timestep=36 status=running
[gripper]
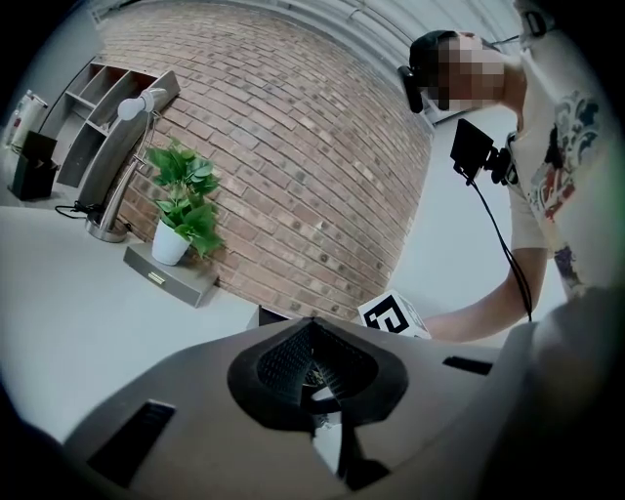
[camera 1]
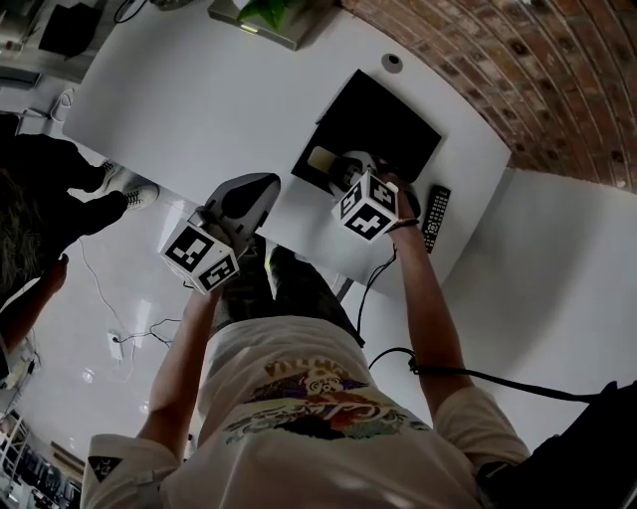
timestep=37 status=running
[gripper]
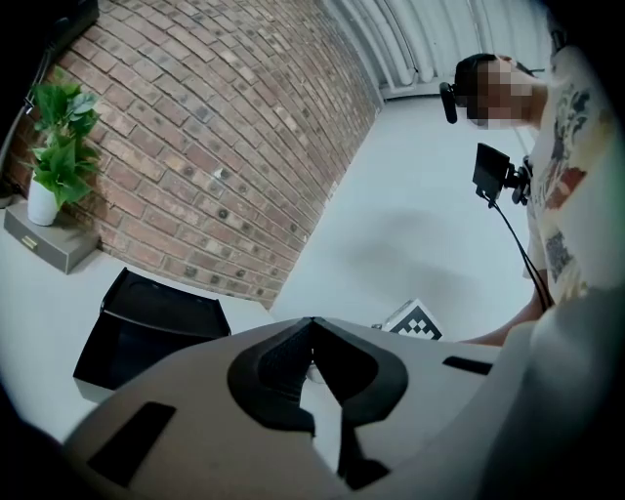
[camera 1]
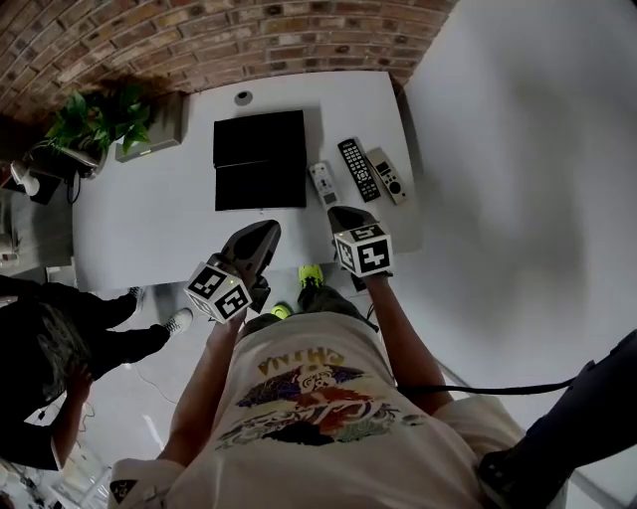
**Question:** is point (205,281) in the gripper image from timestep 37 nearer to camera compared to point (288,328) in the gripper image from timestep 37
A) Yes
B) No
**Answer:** B) No

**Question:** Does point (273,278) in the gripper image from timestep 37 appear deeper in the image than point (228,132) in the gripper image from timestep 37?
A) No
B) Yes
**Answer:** B) Yes

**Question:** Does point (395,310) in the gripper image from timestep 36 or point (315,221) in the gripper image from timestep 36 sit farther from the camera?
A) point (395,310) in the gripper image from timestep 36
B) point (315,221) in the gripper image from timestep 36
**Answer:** B) point (315,221) in the gripper image from timestep 36

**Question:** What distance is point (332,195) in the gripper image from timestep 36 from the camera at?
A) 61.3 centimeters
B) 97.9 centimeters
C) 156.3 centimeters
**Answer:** A) 61.3 centimeters

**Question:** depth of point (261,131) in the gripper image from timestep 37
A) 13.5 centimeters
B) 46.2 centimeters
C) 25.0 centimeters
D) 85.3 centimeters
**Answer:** B) 46.2 centimeters

